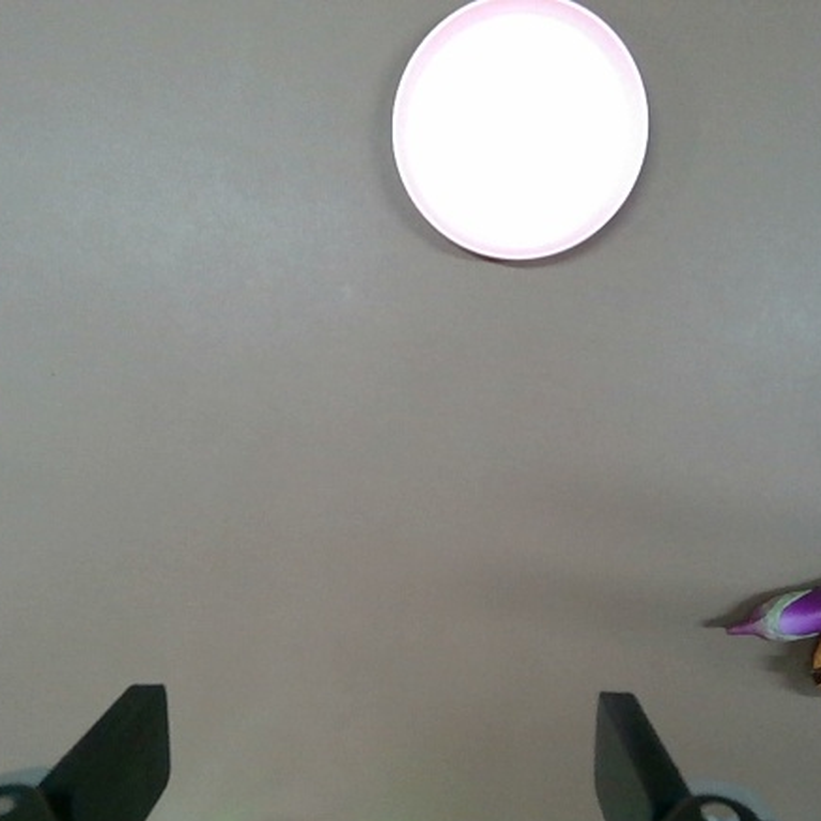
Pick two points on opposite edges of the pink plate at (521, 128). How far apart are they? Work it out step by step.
Actual size ≈ 19.8 cm
Edges: (393, 130), (647, 130)
Size in pixels = 647 - 393 = 254 px
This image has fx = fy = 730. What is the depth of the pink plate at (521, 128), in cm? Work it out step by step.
Distance = focal length · actual size / size in pixels = 730 · 19.8 / 254 = 56.9 cm
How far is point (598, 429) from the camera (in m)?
0.62
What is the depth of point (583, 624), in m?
0.65
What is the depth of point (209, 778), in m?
0.68
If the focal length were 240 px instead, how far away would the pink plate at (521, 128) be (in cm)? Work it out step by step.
Distance = focal length · actual size / size in pixels = 240 · 19.8 / 254 = 18.7 cm
